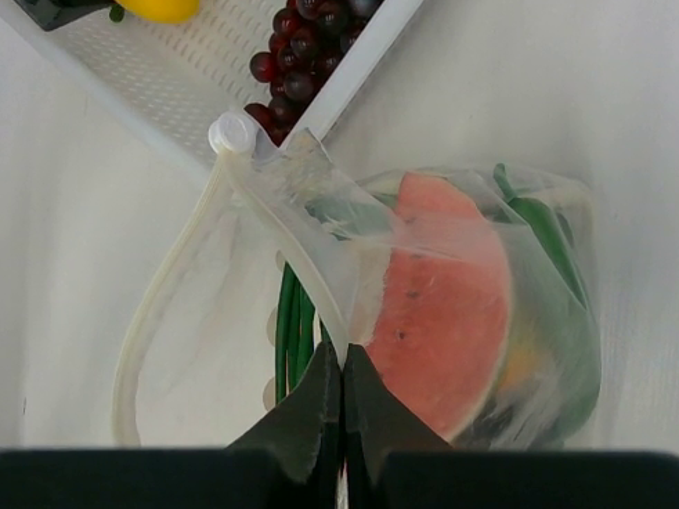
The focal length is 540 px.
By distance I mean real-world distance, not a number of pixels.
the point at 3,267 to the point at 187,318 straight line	21.3 centimeters
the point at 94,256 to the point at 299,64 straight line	25.2 centimeters
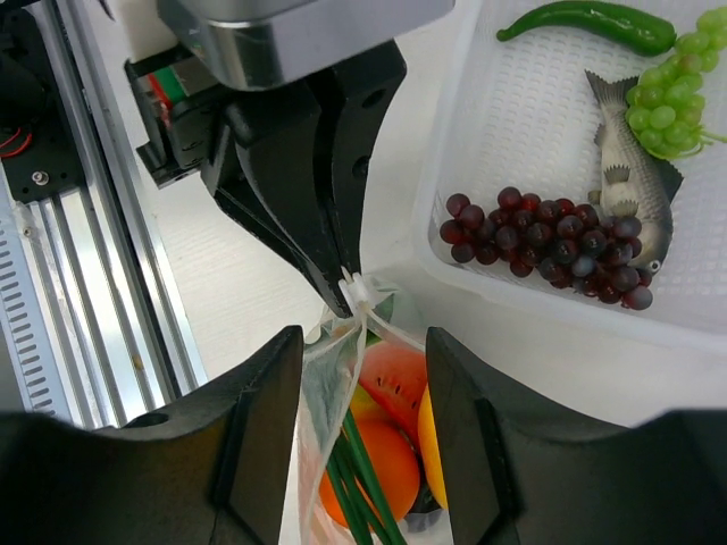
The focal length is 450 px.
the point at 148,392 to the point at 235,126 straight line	38.9 centimeters
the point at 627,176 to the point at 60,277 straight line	53.7 centimeters
